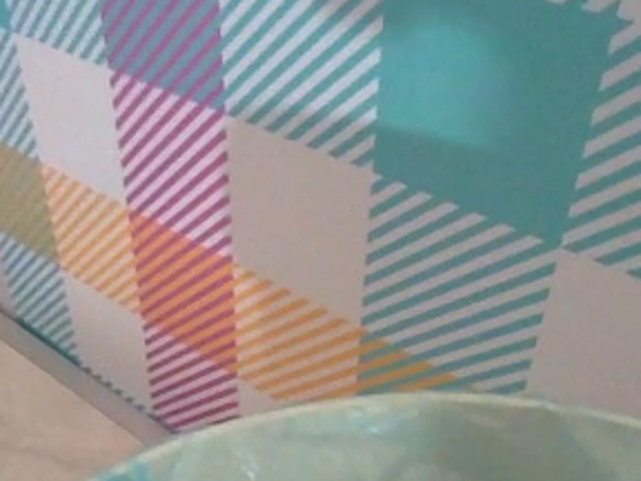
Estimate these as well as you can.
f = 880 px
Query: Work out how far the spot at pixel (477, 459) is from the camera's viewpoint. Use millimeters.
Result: 206 mm, roughly.
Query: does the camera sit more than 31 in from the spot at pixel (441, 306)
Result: Nope.
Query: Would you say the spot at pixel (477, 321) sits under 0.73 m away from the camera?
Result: Yep.
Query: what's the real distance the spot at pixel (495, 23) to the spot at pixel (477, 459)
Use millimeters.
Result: That's roughly 172 mm.
